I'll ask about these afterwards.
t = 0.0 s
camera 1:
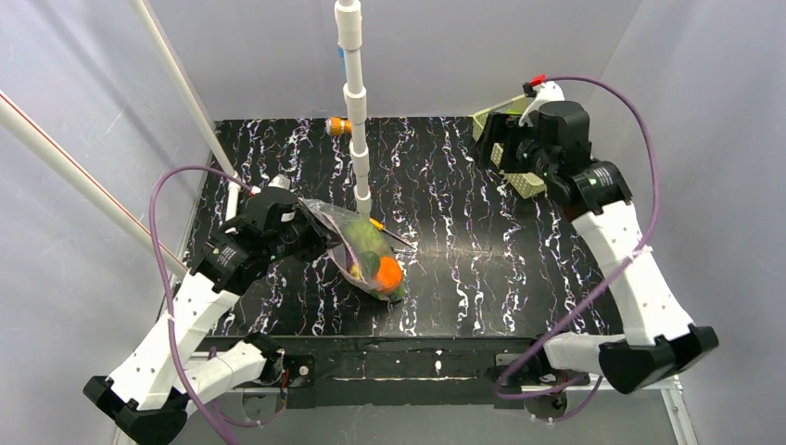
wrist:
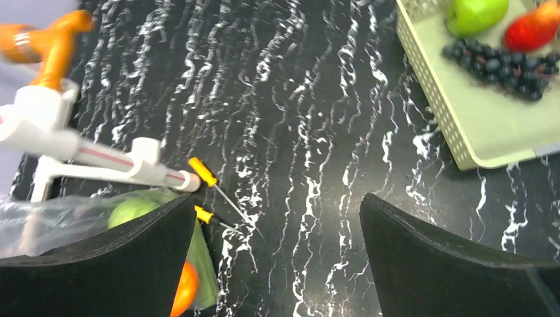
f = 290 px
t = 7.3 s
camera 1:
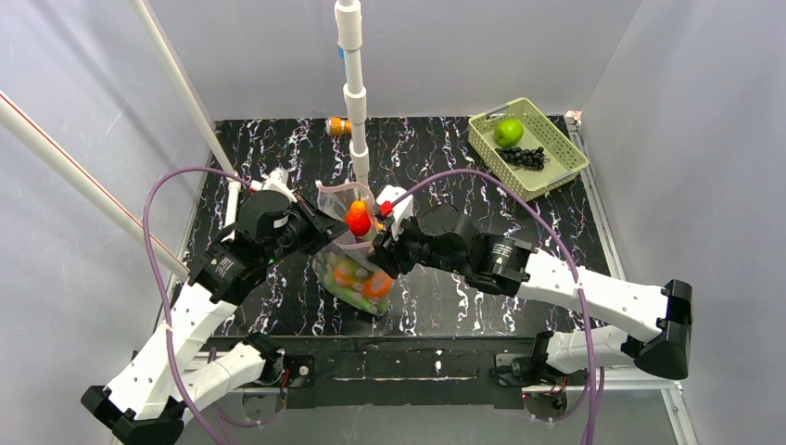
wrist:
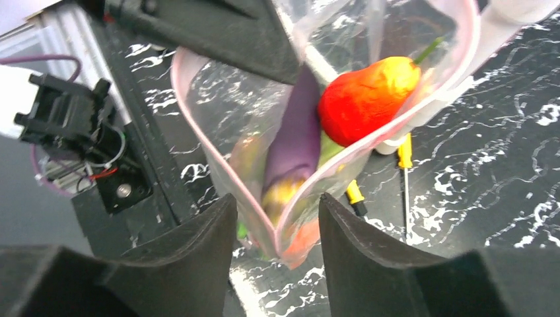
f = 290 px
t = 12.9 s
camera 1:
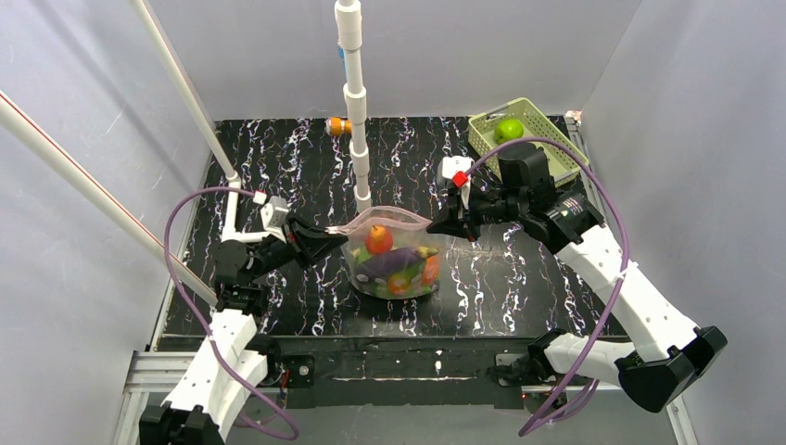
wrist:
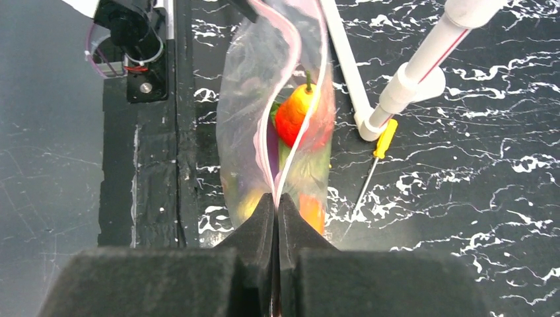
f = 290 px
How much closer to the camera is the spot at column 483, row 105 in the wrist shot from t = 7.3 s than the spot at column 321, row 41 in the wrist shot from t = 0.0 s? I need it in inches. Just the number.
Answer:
4.3
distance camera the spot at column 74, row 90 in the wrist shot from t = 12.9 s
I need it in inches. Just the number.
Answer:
19.6
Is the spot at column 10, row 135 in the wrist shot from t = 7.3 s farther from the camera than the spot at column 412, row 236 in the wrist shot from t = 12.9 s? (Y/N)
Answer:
N
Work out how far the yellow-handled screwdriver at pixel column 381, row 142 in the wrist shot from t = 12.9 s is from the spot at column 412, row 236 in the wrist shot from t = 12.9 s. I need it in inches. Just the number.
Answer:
5.8
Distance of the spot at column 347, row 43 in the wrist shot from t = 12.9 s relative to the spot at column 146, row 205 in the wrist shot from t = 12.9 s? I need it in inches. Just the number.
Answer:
16.8
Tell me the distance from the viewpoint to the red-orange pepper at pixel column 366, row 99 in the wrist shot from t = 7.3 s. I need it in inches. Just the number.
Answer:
7.0
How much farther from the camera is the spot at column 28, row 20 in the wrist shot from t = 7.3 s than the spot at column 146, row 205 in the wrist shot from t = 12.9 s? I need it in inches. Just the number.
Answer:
3.3
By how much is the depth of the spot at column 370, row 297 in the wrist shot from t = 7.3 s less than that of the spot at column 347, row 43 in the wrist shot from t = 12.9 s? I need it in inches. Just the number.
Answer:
17.1
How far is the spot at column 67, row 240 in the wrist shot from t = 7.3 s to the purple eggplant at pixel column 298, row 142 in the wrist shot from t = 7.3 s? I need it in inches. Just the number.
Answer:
15.8
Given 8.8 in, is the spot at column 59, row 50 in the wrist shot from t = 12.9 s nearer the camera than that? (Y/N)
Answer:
N
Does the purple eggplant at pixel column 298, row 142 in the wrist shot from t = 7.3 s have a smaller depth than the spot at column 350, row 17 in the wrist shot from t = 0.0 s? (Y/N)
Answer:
Y
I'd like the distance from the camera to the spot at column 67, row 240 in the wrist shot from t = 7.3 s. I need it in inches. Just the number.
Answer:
15.8
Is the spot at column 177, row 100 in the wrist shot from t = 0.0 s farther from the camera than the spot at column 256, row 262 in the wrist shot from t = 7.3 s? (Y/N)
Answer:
Y
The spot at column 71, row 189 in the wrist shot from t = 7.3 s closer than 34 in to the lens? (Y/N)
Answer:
Y
